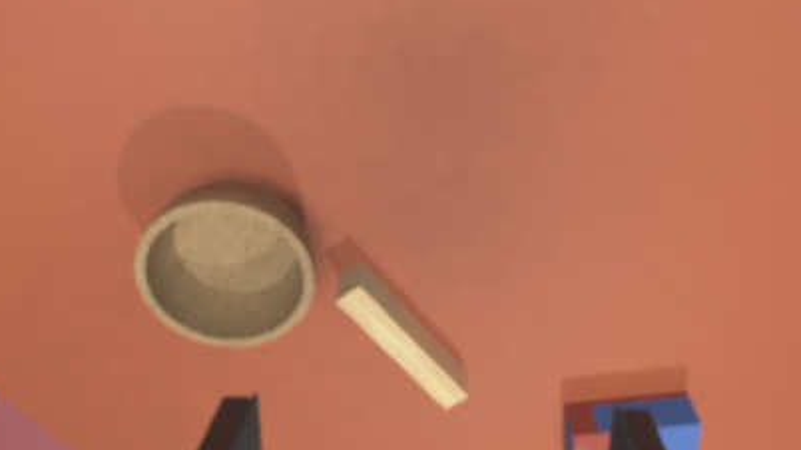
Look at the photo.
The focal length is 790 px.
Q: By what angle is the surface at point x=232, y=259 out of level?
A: 0 deg
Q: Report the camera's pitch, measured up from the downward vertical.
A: 31 deg
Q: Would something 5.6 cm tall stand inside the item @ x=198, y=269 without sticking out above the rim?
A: no
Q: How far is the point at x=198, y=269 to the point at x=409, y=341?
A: 11.0 cm
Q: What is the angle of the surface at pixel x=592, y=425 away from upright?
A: 2 deg
